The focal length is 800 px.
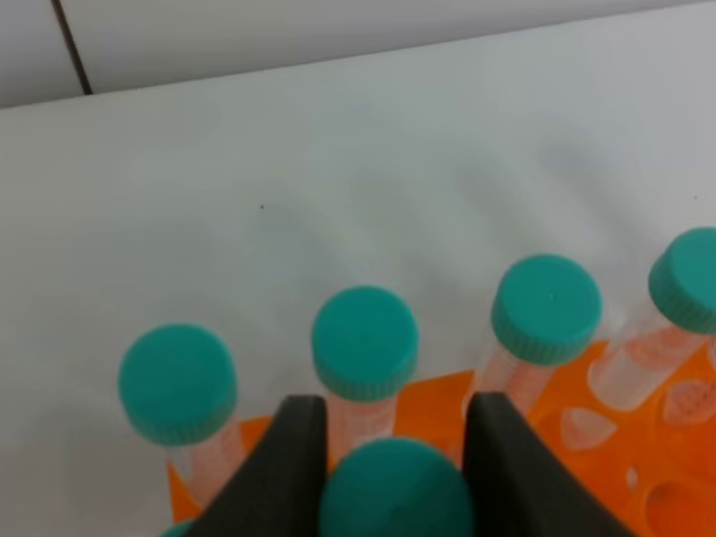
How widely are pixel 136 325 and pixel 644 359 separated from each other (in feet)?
0.55

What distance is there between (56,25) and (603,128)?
0.22 m

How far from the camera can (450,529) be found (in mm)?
100

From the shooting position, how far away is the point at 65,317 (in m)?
0.28

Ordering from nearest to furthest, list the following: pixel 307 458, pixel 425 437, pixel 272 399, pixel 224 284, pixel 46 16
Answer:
pixel 307 458, pixel 425 437, pixel 272 399, pixel 224 284, pixel 46 16

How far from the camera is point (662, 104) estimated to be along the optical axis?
34.3 cm

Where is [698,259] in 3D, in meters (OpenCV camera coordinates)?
(0.068, -0.002, 0.160)

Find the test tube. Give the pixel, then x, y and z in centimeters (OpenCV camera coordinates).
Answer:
(397,511), at (0.5, 3.0, 10.1)

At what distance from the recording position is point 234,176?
0.31m

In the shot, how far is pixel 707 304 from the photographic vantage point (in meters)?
0.15

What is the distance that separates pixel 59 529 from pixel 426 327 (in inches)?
5.17

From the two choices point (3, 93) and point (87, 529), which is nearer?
point (87, 529)

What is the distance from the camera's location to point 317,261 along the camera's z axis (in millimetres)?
293

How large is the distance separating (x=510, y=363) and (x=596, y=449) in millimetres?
69

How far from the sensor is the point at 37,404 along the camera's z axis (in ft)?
0.85

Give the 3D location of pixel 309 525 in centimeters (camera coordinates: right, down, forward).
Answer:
(-0.6, 3.2, 10.0)

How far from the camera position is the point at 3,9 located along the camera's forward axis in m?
0.30

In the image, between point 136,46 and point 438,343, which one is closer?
point 438,343
